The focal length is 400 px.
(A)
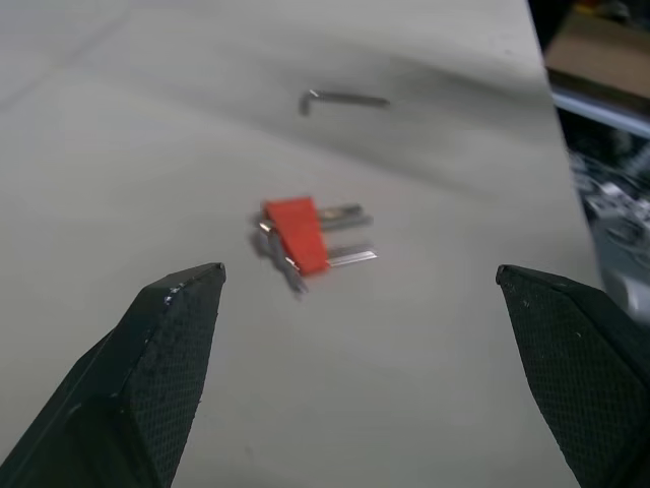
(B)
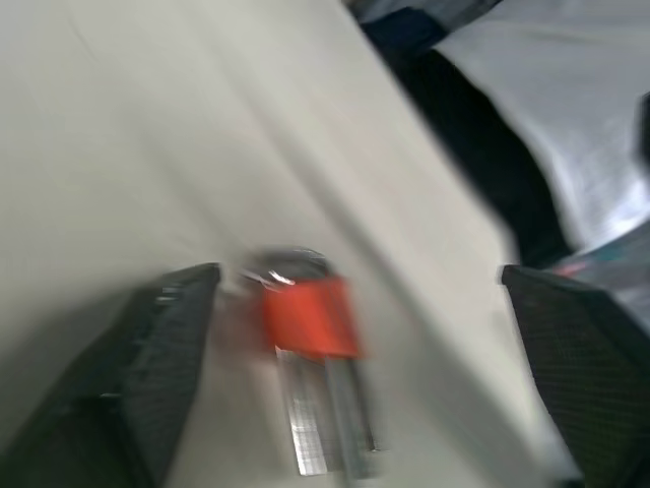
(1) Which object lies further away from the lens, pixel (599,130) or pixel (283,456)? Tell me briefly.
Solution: Farther: pixel (599,130)
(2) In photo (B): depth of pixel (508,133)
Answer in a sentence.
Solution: The depth is 0.521 m.
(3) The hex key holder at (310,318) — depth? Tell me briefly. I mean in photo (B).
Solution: Roughly 0.101 m from the viewpoint.
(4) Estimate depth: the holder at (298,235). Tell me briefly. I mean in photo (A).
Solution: About 0.213 m.
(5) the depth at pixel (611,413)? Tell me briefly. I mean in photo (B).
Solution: Maybe 0.064 m.
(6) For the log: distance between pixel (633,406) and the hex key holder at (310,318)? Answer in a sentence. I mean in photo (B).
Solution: They're about 0.066 m apart.
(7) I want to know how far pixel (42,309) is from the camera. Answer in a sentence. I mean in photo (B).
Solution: It's about 0.076 m away.
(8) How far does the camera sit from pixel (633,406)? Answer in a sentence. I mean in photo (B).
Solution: Pixel (633,406) sits about 0.061 m away.
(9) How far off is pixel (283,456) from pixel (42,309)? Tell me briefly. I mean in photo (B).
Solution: 0.064 m
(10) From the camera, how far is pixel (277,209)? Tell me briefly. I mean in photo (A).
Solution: About 0.220 m from the camera.
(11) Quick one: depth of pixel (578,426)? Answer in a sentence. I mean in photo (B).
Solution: That's 0.071 m.
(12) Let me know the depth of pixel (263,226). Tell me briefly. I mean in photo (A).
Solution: Close to 0.220 m.
